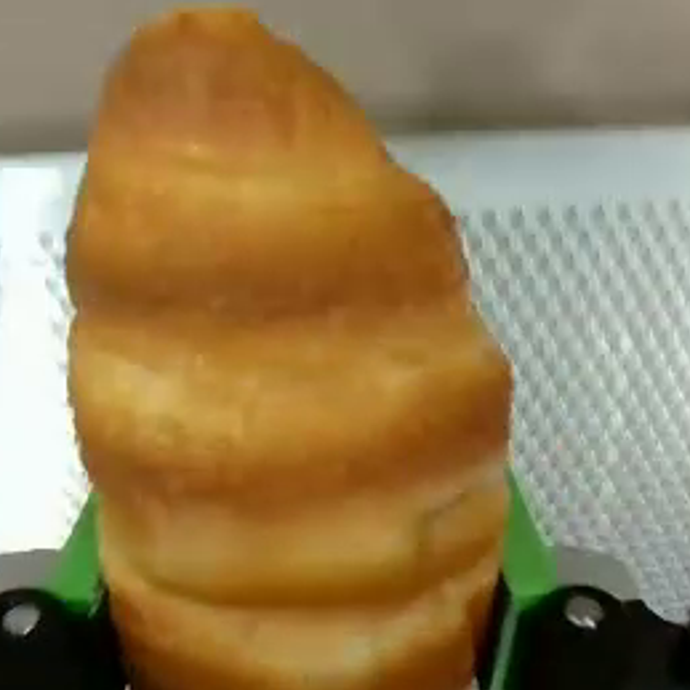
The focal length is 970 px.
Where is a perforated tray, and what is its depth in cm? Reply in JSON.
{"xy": [659, 273], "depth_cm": 28.3}
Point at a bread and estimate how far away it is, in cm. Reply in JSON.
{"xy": [291, 382], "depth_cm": 9.5}
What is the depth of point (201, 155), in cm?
9.9
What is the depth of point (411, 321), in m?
0.100
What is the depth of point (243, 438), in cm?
9.3
